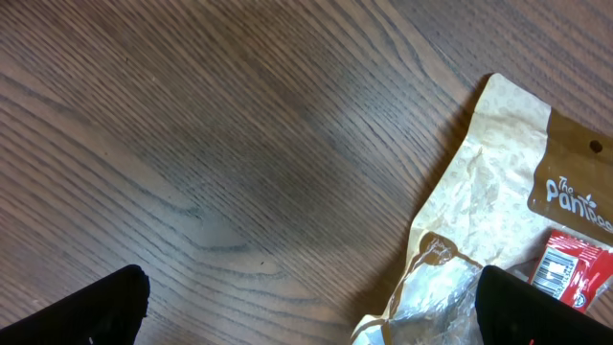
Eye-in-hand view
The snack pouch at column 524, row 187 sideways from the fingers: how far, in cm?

Right: 12.0 centimetres.

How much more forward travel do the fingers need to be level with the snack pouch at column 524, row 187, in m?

Roughly 0.078 metres.

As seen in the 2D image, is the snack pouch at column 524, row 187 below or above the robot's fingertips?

Above.

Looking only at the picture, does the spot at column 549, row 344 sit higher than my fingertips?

No.

